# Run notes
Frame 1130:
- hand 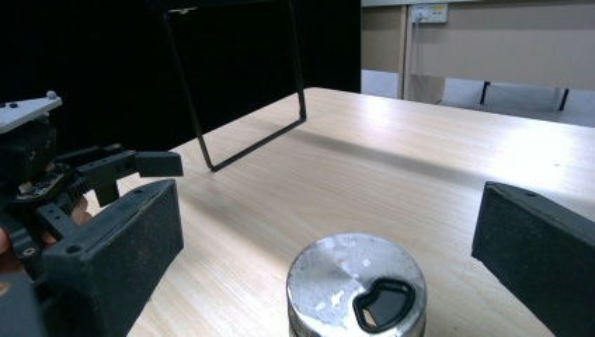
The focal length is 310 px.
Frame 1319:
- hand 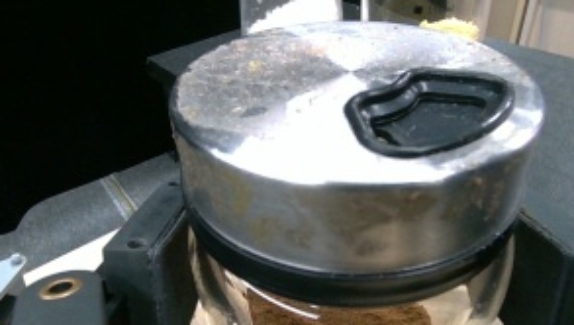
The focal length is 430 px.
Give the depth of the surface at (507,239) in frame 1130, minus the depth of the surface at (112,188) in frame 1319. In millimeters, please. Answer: -1508 mm
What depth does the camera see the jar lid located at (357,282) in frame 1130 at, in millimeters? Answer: 119 mm
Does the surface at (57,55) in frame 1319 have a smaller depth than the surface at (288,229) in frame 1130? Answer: No
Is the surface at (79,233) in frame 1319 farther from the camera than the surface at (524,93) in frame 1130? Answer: No
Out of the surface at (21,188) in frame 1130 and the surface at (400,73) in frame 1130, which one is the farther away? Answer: The surface at (400,73) in frame 1130
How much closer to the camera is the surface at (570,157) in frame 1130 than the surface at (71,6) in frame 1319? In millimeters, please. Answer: 710 mm
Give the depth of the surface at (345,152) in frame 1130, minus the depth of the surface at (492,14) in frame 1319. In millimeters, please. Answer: -1188 mm
